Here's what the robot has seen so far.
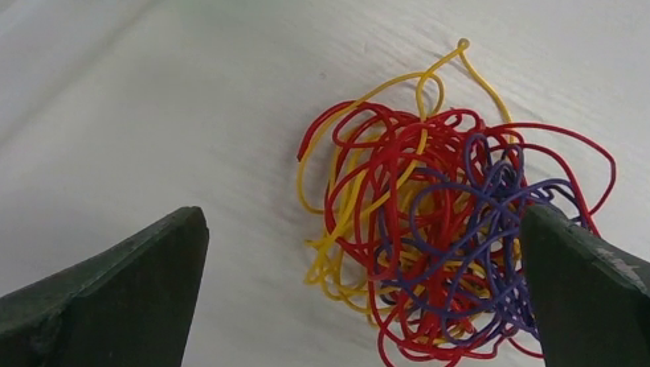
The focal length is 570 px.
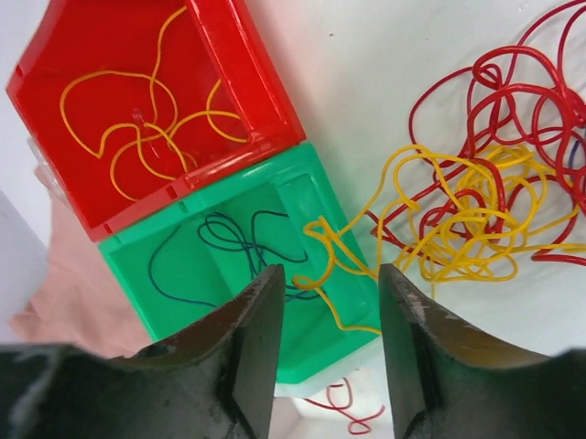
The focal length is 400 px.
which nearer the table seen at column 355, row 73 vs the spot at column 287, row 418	the table seen at column 355, row 73
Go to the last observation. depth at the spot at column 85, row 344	54 cm
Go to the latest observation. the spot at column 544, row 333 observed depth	20 cm
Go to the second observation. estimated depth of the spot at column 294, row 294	31 cm
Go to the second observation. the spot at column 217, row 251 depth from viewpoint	35 cm
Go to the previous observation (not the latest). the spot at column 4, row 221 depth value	22 cm
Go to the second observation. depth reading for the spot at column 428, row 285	24 cm
